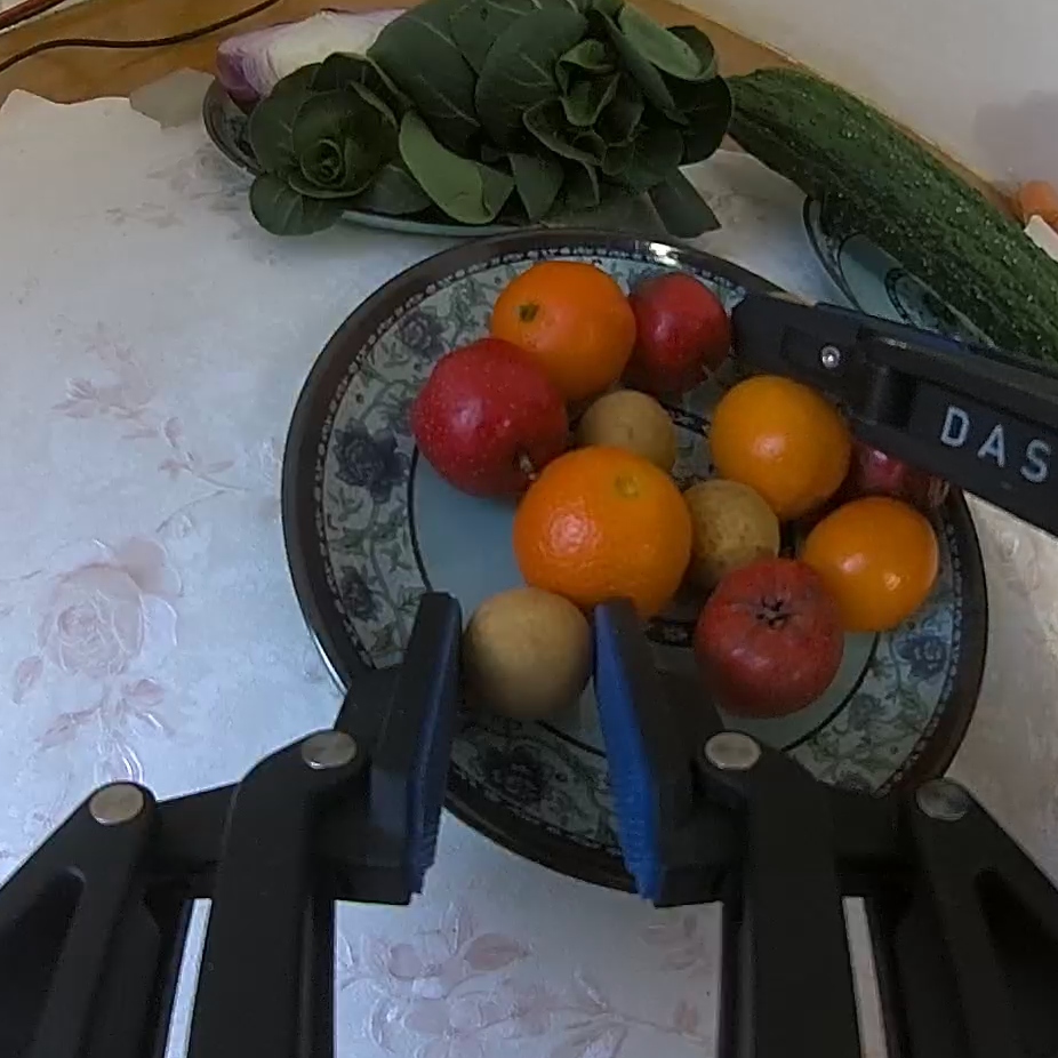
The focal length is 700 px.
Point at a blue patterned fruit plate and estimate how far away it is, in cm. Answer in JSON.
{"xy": [374, 531], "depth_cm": 14.0}
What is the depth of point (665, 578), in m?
0.128
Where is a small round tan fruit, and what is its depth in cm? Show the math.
Pixel: (526, 639)
Endpoints: (527, 587), (527, 719)
Span in the image = 719 - 587 = 132 px
Physical span: about 2.3 cm
Depth = focal length * physical span / span in the image = 700 * 2.3 / 132 = 12.2 cm
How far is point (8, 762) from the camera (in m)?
0.099
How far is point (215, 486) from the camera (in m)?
0.147
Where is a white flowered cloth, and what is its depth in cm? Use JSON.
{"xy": [11, 577], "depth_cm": 12.1}
